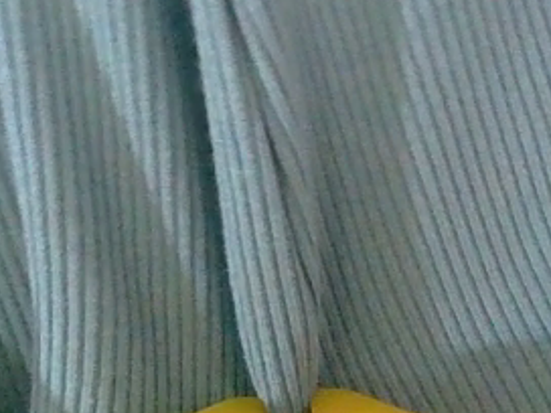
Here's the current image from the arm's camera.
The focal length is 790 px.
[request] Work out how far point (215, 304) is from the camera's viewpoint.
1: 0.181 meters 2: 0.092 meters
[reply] 2: 0.092 meters
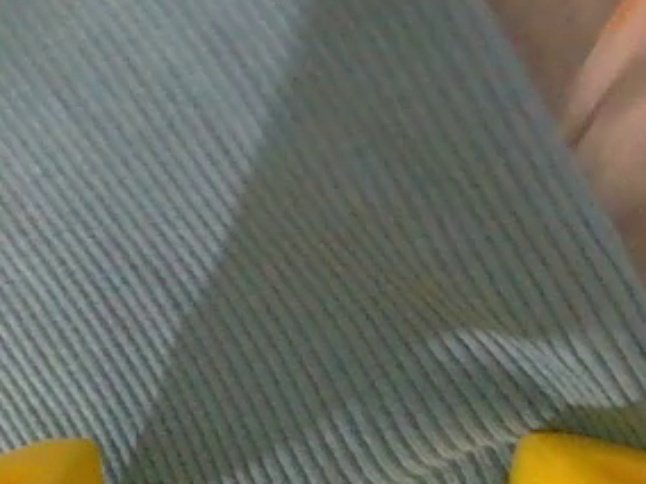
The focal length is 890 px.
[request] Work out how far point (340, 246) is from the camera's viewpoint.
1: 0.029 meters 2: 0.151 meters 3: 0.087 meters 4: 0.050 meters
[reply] 3: 0.087 meters
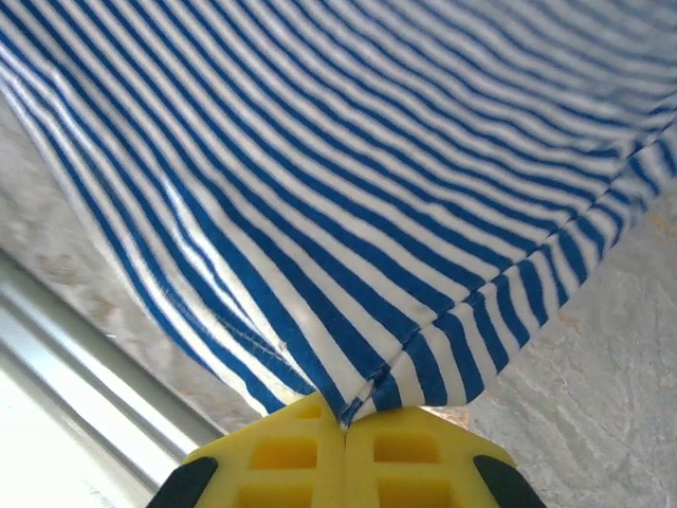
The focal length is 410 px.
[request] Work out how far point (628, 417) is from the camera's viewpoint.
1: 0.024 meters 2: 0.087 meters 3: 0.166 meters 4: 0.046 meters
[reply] 3: 0.166 meters
